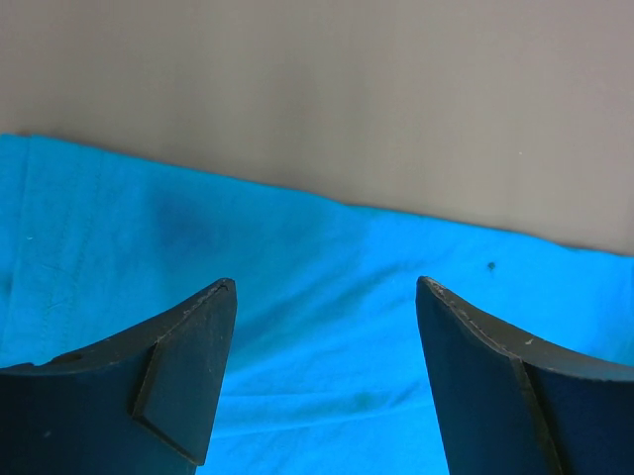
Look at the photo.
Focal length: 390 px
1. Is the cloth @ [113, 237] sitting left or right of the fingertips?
Left.
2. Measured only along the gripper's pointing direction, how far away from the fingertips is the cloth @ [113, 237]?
Roughly 1.4 cm.
